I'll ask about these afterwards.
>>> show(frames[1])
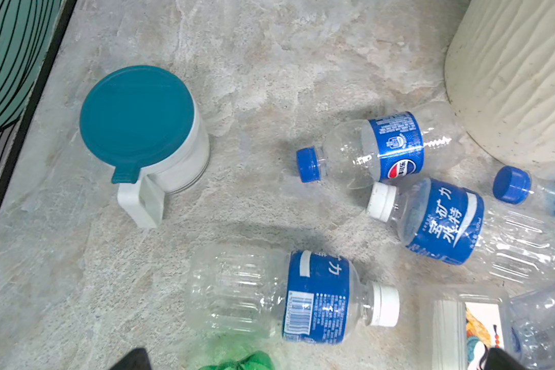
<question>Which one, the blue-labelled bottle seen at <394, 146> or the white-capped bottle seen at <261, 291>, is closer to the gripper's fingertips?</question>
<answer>white-capped bottle</answer>
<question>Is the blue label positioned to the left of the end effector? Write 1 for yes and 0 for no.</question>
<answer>0</answer>
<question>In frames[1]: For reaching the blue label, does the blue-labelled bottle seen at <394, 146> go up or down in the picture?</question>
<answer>down</answer>
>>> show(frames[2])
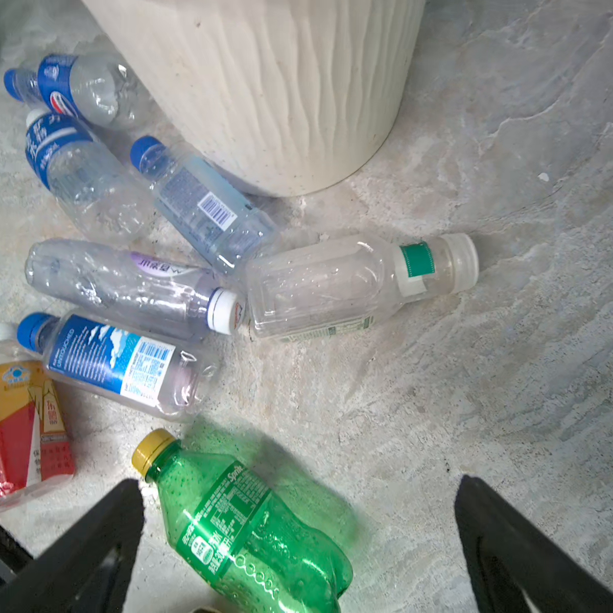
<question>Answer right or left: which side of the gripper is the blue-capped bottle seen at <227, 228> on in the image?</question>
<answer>left</answer>
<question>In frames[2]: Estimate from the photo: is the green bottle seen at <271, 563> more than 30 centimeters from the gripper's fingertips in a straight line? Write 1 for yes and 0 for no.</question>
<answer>0</answer>
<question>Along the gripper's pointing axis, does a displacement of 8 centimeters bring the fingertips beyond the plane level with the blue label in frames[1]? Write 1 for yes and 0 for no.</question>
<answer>0</answer>
